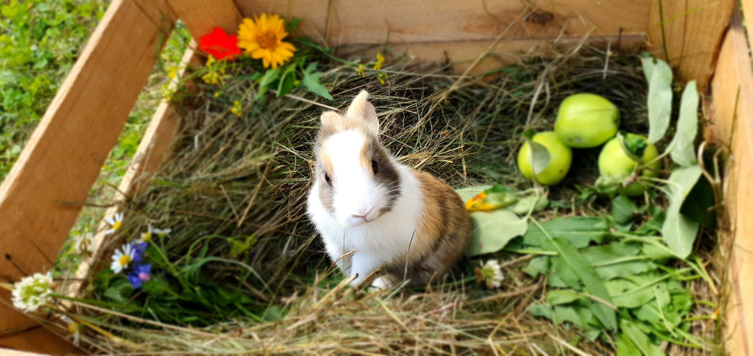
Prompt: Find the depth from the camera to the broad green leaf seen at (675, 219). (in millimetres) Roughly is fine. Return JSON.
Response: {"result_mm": 503}

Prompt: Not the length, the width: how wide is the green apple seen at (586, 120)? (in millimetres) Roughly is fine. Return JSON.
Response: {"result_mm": 63}

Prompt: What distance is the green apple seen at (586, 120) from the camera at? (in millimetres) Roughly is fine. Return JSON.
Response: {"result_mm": 527}

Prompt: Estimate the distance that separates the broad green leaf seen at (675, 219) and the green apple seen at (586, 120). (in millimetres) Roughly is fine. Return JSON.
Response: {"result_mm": 119}

